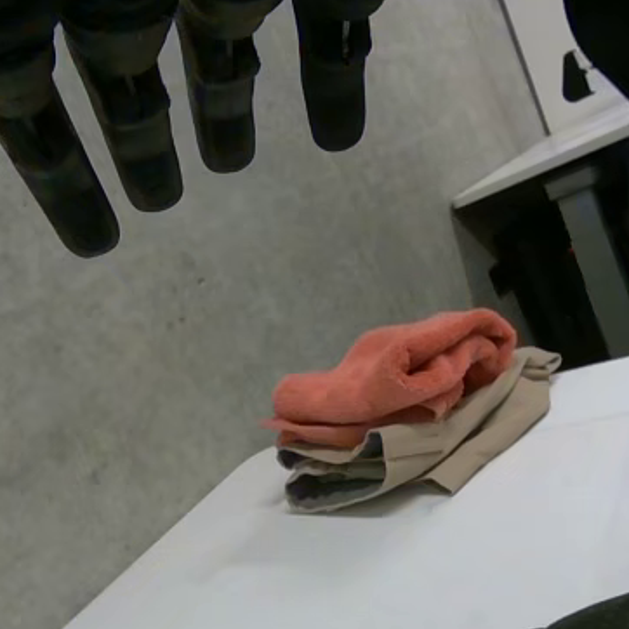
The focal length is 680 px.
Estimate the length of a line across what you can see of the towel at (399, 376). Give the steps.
True size ≈ 23.7 cm
Edges: (275, 415), (514, 341)
Size in pixels = sqrt((514 - 275)^2 + (415 - 341)^2) = 250 px
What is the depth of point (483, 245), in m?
1.82
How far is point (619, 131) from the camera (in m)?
1.56
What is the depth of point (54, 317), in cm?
76.0
